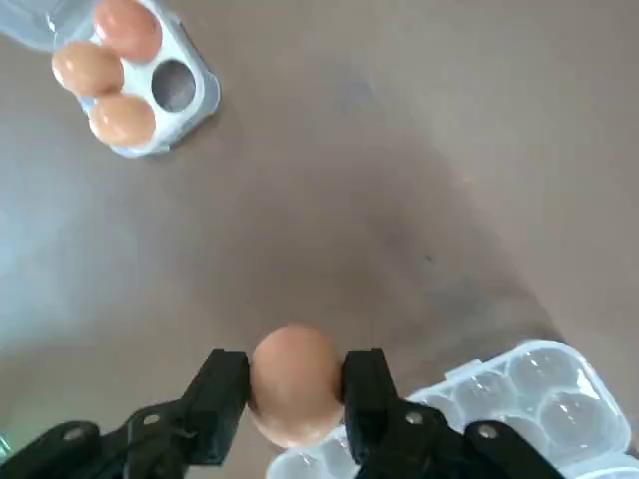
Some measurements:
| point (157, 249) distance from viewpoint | 38.1 centimeters |
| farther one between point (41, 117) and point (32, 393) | Point (32, 393) |
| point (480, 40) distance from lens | 27.5 centimeters |
